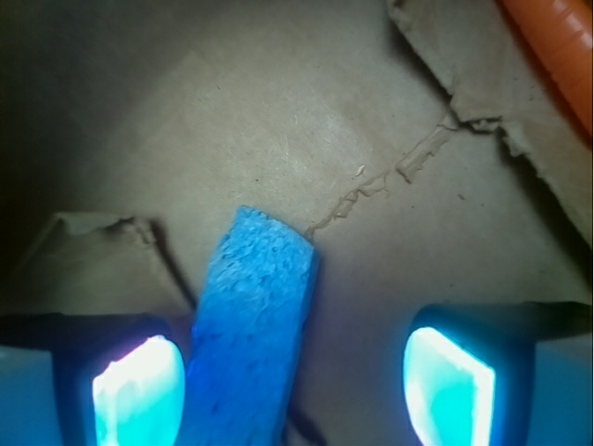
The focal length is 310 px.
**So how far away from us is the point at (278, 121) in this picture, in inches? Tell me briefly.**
I'd say 3.8 in.

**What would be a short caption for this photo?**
Blue foam-like strip on torn cardboard

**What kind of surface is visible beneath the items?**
Torn brown cardboard

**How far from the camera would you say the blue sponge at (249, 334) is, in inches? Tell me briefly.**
That's 2.8 in.

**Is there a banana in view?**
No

